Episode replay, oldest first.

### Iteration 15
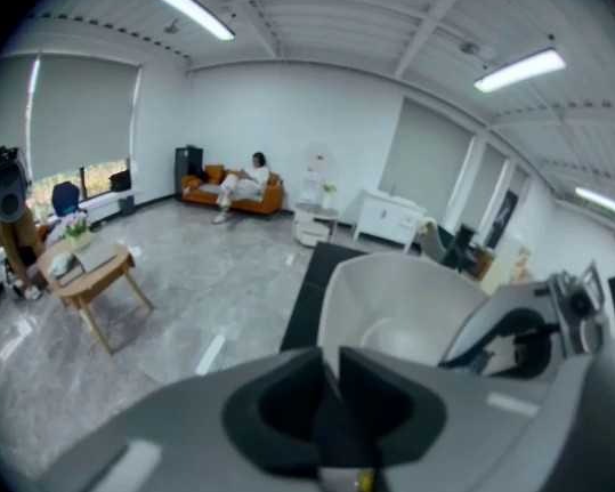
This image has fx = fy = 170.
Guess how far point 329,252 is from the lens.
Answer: 46 cm
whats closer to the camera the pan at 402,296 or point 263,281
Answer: the pan at 402,296
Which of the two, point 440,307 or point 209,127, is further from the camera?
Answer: point 209,127

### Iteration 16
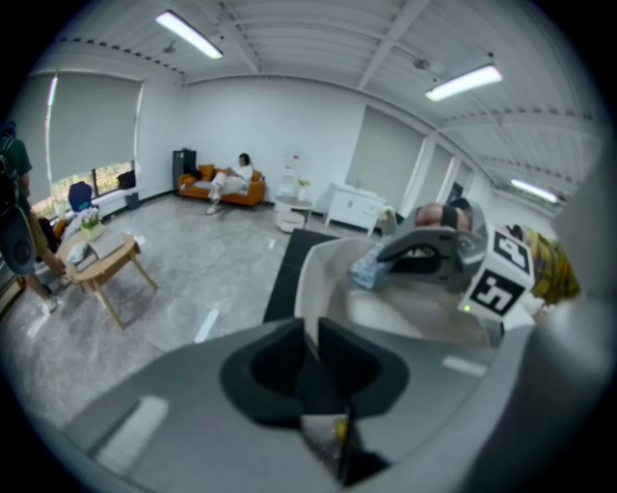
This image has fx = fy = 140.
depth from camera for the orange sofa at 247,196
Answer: 225 cm
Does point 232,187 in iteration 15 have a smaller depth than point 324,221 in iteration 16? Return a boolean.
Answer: true
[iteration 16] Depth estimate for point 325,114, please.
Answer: 207 cm

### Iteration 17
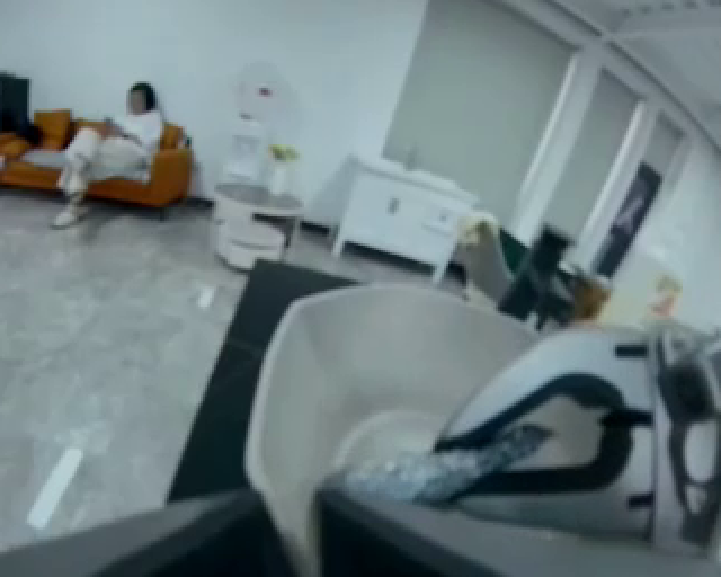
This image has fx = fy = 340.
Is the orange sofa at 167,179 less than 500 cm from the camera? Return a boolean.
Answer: true
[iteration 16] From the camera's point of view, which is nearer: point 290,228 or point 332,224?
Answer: point 290,228
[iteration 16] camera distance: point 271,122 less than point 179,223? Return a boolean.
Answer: false
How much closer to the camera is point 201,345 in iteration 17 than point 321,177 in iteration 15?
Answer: 117 cm
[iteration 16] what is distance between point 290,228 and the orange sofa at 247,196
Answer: 100 cm
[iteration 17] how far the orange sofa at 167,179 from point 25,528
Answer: 234 cm
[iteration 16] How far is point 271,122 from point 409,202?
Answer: 321 cm
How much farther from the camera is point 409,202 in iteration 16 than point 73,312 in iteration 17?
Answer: 156 cm
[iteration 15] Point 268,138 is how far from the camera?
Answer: 263 cm
